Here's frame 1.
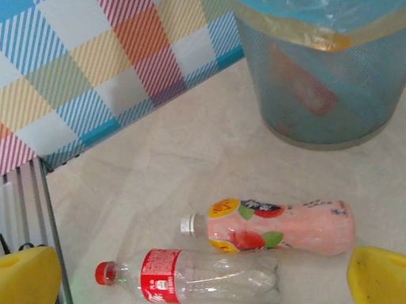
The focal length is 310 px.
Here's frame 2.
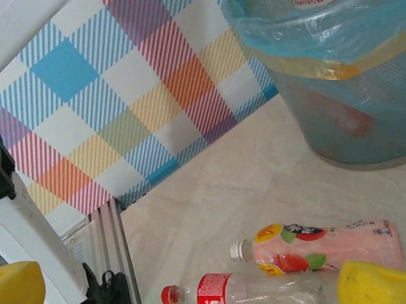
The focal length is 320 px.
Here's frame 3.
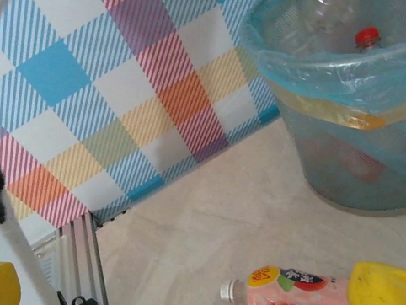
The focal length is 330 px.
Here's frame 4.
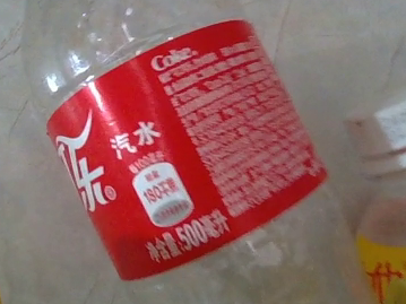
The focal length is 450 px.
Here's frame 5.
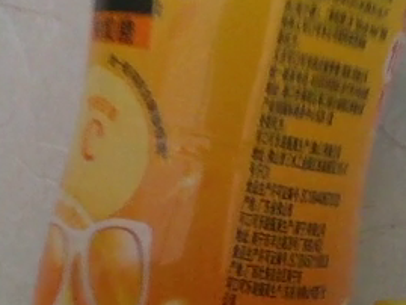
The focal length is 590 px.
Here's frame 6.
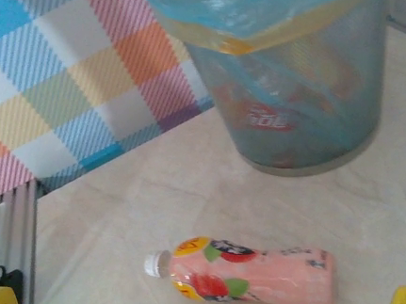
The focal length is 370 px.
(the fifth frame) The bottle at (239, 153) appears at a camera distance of ninety-four millimetres.
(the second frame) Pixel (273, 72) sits four hundred nineteen millimetres from the camera.
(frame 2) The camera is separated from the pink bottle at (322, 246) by three hundred eighty-eight millimetres.
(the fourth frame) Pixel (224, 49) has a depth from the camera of one hundred millimetres.
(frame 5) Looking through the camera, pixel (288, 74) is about ninety-three millimetres away.
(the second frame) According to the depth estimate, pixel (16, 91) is five hundred fifty-seven millimetres from the camera.
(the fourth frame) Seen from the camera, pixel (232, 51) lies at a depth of one hundred one millimetres.
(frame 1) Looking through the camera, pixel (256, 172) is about four hundred eighty-three millimetres away.
